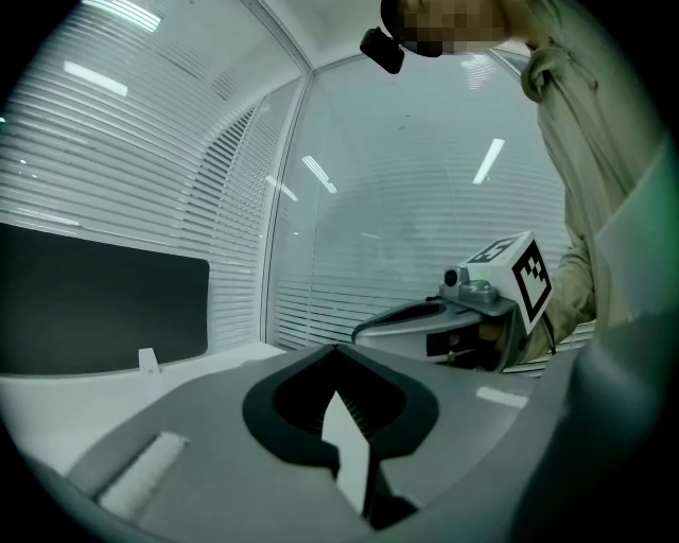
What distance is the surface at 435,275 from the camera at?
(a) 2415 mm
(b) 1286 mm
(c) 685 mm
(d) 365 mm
d
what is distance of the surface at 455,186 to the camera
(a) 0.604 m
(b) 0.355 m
b
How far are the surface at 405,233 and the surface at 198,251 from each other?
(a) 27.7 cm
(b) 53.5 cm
b
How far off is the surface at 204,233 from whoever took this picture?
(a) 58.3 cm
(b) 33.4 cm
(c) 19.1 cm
b
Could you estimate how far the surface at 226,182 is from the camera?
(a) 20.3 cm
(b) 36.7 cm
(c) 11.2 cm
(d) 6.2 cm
b
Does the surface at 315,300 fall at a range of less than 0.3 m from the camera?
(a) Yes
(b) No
b
